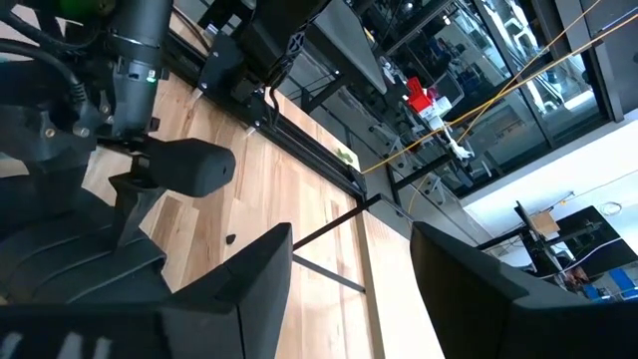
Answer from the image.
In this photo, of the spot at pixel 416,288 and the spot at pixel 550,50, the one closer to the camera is the spot at pixel 416,288.
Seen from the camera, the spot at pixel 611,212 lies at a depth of 4.31 m.
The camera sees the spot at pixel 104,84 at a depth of 0.20 m.
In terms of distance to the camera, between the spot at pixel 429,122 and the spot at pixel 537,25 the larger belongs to the spot at pixel 537,25.
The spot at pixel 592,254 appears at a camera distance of 2.59 m.
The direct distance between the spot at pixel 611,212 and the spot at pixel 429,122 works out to 3.65 m.
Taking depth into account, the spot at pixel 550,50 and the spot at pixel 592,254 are 2.10 m apart.
